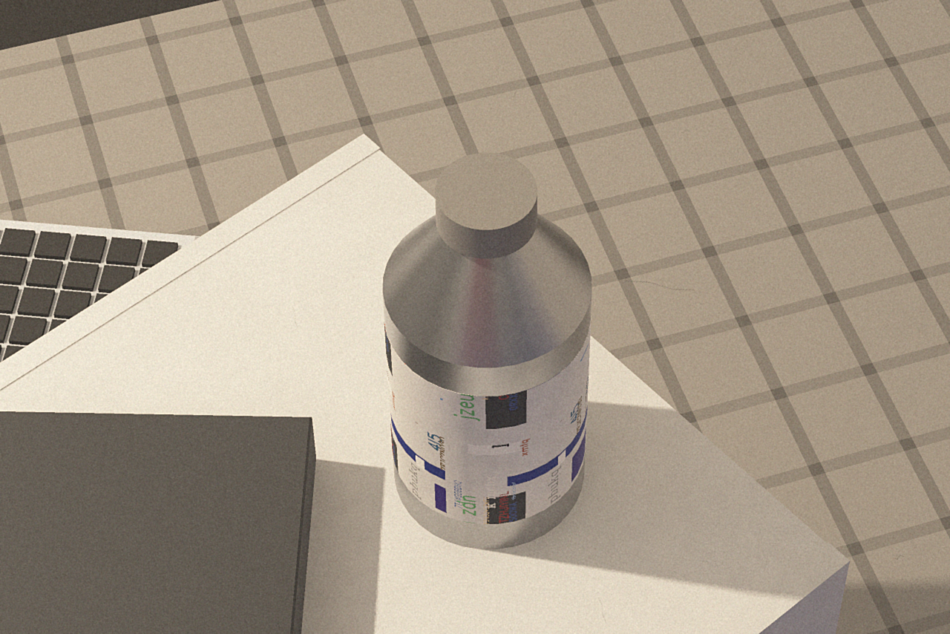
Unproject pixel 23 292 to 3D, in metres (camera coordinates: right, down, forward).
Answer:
(-0.232, -0.013, 1.283)

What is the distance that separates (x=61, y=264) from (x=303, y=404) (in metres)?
0.466

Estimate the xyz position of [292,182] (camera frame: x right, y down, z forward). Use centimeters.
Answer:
(-6.7, -5.0, 92.0)

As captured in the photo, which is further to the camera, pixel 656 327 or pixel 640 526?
pixel 656 327

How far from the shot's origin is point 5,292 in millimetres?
1283

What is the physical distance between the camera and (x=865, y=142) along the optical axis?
136.4 centimetres

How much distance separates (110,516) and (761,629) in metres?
0.212

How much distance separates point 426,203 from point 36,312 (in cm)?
41.7

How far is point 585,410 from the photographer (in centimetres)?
80.3

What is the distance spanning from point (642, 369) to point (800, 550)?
1.487 feet

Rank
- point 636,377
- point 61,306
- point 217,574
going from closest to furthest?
point 217,574 → point 636,377 → point 61,306

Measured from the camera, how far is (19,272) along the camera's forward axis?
1.291 metres

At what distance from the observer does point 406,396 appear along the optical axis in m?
0.775

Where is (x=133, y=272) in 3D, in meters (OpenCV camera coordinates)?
(-0.177, -0.023, 1.290)

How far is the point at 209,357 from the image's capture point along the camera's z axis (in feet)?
2.858

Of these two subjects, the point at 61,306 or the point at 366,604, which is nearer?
the point at 366,604

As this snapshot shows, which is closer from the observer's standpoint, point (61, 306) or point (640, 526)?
point (640, 526)

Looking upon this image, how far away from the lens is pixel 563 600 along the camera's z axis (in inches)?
31.82

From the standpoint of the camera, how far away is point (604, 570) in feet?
2.674

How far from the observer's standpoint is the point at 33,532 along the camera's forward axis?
31.37 inches

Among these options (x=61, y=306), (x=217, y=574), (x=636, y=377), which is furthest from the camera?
(x=61, y=306)

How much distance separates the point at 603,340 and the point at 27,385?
0.472 m

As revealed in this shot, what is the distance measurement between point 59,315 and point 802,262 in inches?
15.24
